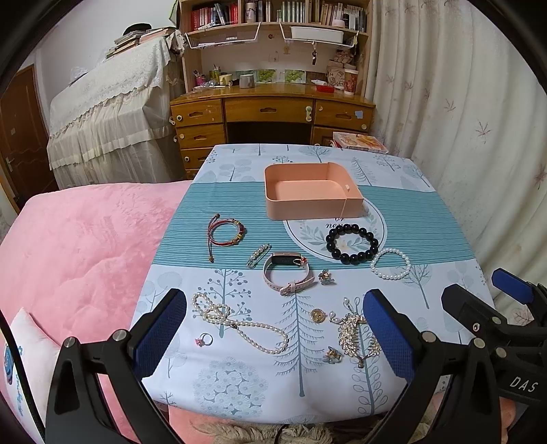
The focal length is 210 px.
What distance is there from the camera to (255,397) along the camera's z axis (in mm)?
190

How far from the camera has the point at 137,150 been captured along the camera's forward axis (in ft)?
3.556

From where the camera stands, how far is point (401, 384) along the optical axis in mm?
180

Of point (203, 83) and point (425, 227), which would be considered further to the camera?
point (203, 83)

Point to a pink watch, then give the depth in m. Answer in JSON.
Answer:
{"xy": [287, 275], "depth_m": 0.306}

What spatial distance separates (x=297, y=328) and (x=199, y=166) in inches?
50.94

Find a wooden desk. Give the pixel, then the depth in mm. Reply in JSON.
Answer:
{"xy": [270, 109], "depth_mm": 1002}

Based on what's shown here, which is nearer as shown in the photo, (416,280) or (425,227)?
(416,280)

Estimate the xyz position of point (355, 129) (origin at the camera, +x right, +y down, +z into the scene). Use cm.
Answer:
(47.0, -58.4, 102.7)

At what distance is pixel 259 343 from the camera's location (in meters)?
0.238

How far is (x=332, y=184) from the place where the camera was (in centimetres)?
45.8

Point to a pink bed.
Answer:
(75,246)

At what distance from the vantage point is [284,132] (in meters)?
1.307

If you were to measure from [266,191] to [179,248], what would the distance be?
0.188m

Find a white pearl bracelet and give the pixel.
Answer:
[390,264]

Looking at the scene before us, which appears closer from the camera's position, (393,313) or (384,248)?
(393,313)

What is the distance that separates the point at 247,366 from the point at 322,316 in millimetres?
116

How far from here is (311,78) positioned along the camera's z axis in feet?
4.061

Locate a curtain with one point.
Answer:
[462,102]

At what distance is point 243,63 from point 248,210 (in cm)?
144.7

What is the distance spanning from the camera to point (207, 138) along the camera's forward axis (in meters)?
1.145

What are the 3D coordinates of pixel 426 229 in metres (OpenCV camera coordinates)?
(0.331, -0.007, 0.367)

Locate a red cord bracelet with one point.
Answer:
(226, 232)
